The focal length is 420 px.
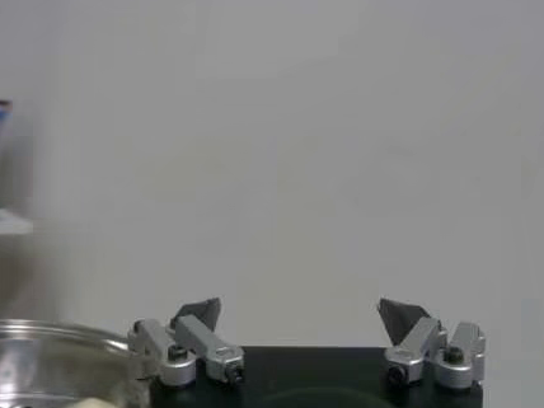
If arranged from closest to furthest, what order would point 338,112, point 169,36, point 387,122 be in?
point 387,122 < point 338,112 < point 169,36

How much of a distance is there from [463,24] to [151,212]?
0.549 m

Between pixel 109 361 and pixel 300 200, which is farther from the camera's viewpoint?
pixel 300 200

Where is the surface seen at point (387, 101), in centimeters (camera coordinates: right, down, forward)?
(12.5, -11.2, 45.1)

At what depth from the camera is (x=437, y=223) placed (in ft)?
1.329

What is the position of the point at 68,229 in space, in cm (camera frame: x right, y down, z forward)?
(-44.4, 5.6, 91.4)

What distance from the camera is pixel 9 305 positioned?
3.468 feet

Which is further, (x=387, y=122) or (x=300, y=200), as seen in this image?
(x=300, y=200)

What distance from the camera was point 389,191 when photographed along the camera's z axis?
1.436 feet

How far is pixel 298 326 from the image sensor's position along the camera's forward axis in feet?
1.640

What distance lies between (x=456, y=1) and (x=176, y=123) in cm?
46.0

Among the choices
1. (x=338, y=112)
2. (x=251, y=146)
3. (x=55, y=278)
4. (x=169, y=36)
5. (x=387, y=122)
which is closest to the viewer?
(x=387, y=122)

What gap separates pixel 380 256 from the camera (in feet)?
1.432

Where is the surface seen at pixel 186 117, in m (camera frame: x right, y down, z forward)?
(-0.141, -0.142, 0.690)

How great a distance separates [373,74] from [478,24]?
0.113 m

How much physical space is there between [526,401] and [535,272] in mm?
114

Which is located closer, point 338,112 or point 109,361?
point 109,361

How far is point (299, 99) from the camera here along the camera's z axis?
1.753 feet

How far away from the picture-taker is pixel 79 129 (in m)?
0.923

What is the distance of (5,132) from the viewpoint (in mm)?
1059

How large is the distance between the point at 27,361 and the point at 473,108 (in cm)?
49.9

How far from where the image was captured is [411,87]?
43.6 cm

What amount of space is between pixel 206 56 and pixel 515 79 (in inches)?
18.03
